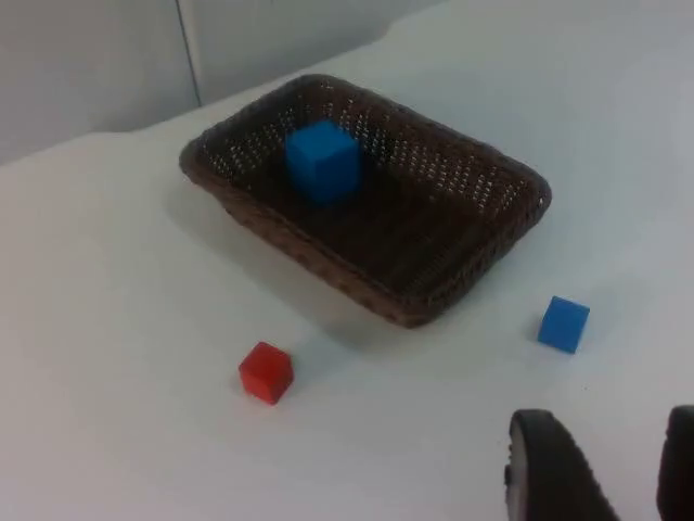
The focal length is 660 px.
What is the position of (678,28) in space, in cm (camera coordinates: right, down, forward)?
(43.2, -32.2, 88.6)

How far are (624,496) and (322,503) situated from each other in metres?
0.333

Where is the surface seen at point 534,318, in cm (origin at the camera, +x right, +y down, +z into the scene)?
(14.9, 3.8, 54.5)

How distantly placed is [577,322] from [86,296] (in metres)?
0.401

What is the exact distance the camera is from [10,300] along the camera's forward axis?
56.5 centimetres

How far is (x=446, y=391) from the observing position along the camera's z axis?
49.6 centimetres

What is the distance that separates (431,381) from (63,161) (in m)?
0.458

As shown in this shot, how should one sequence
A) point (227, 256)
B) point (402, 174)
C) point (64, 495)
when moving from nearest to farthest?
point (64, 495)
point (227, 256)
point (402, 174)

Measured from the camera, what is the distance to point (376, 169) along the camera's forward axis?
2.164 feet

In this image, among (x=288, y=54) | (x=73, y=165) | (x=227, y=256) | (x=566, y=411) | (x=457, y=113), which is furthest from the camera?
(x=288, y=54)

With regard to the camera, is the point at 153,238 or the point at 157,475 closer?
the point at 157,475

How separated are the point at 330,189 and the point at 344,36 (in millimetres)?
354

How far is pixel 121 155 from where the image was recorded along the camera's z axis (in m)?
0.706

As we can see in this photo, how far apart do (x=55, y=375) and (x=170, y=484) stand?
0.138 metres

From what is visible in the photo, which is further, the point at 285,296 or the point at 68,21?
the point at 68,21

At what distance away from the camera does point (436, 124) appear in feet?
1.994

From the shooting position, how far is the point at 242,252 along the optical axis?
23.74 inches

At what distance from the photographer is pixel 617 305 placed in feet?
1.812

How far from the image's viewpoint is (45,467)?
0.458m

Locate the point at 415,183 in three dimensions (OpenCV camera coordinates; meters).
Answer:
(0.062, -0.085, 0.634)

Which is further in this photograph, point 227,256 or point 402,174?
point 402,174

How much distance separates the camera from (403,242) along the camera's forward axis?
58.9 centimetres

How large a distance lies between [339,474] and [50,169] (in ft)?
1.495
